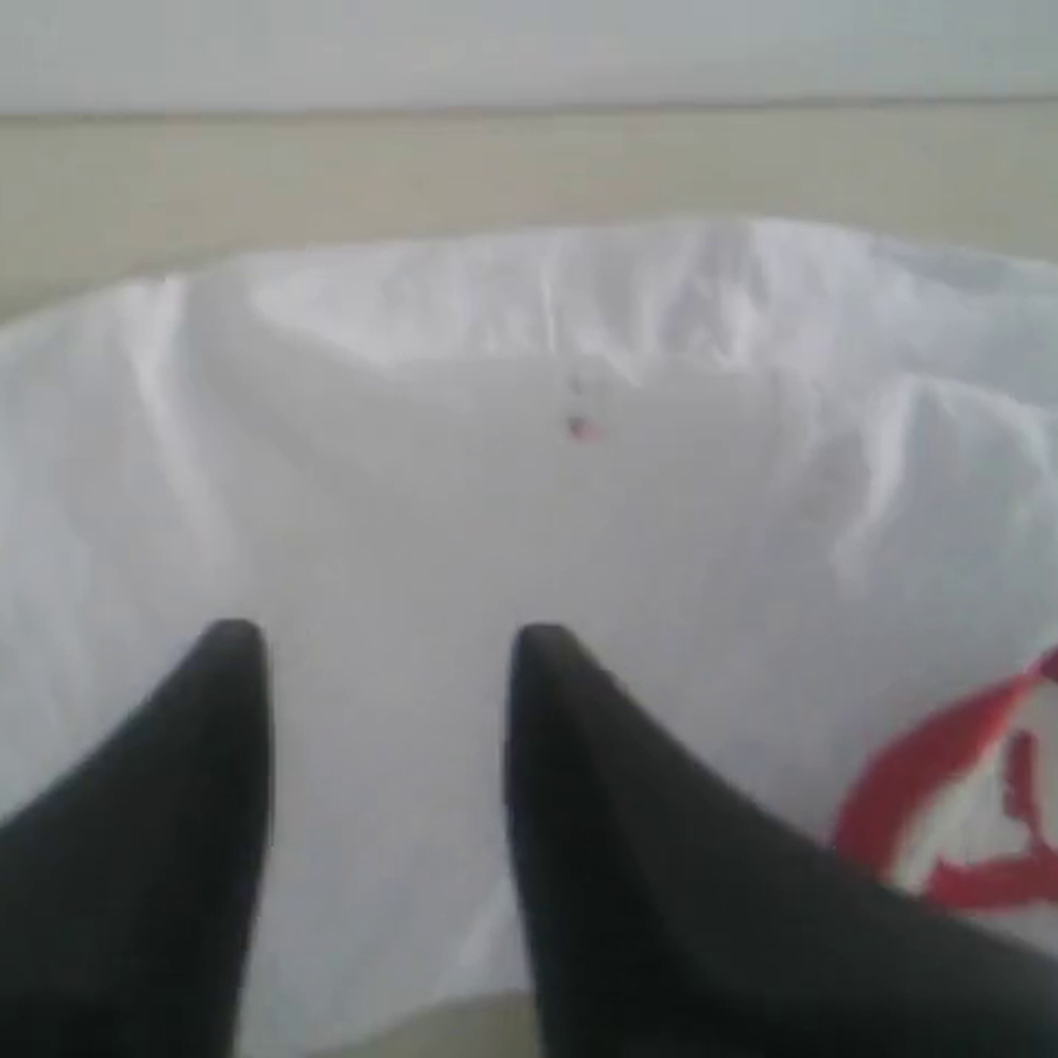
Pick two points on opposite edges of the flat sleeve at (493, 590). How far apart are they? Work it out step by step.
Real size: about 18.7 cm
Opposite edges: (479, 236), (510, 992)
Apparent size = sqrt((510 - 479)^2 + (992 - 236)^2) = 757 px
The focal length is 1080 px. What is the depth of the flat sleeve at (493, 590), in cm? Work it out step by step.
Distance = focal length * real size / apparent size = 1080 * 18.7 / 757 = 26.7 cm
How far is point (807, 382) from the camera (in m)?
0.30
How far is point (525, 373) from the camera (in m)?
0.28
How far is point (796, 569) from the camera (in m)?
0.29
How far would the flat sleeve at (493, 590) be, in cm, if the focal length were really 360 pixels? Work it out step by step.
Distance = focal length * real size / apparent size = 360 * 18.7 / 757 = 8.9 cm
